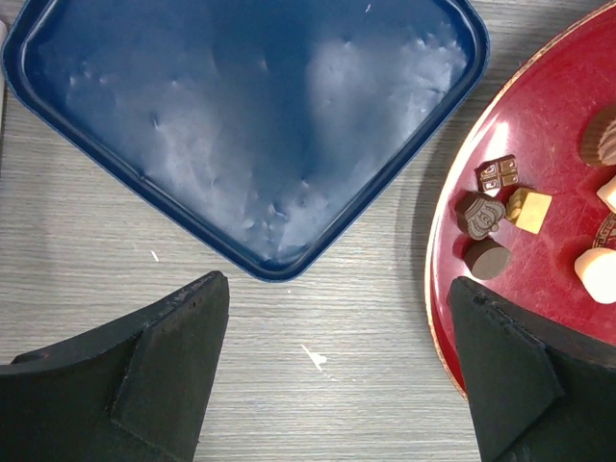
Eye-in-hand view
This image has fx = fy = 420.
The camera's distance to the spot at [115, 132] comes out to 23.2 centimeters.
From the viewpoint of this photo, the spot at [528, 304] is 26.3 centimeters away.
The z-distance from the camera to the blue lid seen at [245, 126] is 23.1 centimeters.
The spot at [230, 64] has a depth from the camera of 22.2 centimeters.
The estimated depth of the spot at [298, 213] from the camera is 24.6 centimeters.
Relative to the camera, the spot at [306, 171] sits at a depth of 23.8 centimeters.
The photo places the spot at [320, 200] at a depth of 24.4 centimeters.
